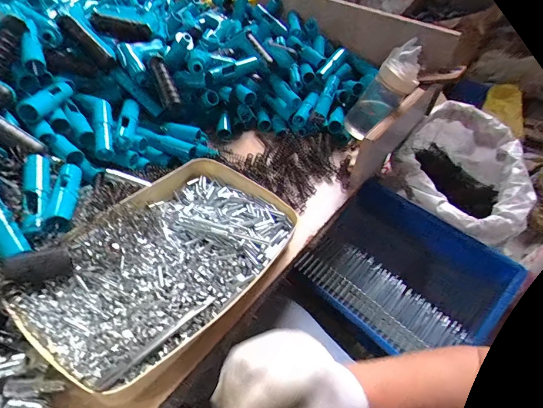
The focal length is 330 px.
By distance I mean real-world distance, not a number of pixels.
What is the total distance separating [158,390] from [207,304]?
0.100 m

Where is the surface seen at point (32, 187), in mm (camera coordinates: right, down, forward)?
(-316, -21, 440)

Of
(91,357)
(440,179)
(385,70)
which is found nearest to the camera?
(91,357)

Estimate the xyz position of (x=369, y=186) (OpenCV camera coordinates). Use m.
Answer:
(0.229, -0.042, 0.776)

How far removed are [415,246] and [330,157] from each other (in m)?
0.284

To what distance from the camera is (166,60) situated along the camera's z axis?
622 mm

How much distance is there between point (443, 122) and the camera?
3.263 ft

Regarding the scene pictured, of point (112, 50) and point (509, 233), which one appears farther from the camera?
point (509, 233)

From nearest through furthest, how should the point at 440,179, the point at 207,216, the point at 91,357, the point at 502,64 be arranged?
the point at 91,357, the point at 207,216, the point at 440,179, the point at 502,64

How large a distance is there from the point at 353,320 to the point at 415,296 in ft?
0.506

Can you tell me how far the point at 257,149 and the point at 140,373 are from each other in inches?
18.68

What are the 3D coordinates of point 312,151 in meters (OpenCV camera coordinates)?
(0.084, -0.105, 0.674)

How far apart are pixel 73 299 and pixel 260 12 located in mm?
818

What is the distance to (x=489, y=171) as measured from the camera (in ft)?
3.039

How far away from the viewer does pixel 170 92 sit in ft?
2.097

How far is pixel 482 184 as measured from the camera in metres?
0.952

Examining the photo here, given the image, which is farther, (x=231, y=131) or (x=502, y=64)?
(x=502, y=64)

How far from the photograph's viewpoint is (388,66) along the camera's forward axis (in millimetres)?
592

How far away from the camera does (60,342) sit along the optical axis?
1.120 feet

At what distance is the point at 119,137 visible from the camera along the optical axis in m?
0.561

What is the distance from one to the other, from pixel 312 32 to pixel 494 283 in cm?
70.1

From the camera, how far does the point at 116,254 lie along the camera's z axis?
1.409 ft

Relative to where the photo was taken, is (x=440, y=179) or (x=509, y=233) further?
(x=440, y=179)
